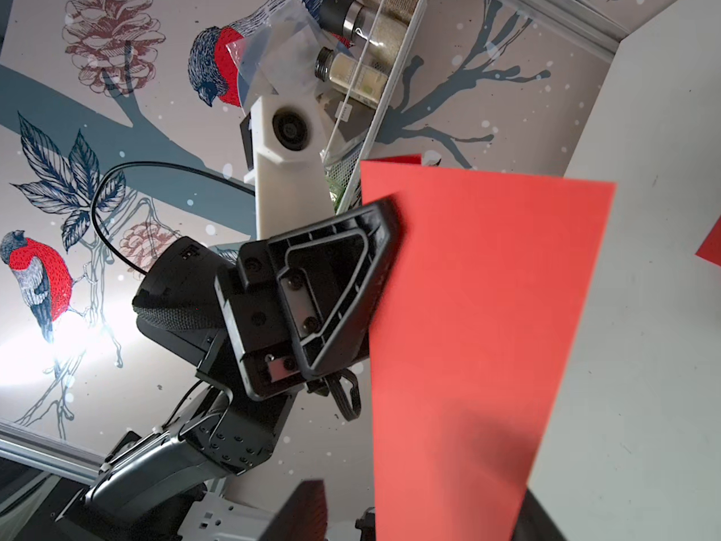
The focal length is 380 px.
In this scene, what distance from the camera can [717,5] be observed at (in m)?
0.39

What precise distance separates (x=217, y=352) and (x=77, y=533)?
0.874ft

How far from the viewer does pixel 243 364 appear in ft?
0.62

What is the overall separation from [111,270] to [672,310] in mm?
844

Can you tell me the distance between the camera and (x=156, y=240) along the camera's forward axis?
0.74 m

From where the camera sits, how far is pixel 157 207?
73.9 centimetres

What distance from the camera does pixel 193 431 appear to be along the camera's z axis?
0.31 metres

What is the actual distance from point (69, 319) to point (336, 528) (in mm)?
619

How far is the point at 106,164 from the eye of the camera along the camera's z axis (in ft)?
2.41

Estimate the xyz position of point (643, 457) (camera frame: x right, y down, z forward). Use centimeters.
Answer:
(22.8, 14.0, 27.9)

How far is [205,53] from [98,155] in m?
0.25

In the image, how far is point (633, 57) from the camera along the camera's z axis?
532mm

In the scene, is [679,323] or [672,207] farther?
[672,207]

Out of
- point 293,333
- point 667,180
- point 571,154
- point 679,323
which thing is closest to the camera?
point 293,333

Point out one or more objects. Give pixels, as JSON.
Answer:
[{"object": "paper", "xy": [462, 326]}]

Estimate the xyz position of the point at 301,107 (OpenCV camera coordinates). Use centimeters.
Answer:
(-3.1, -8.4, 22.1)

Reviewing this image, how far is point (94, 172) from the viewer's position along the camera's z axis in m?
0.74

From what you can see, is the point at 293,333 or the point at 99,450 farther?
the point at 99,450
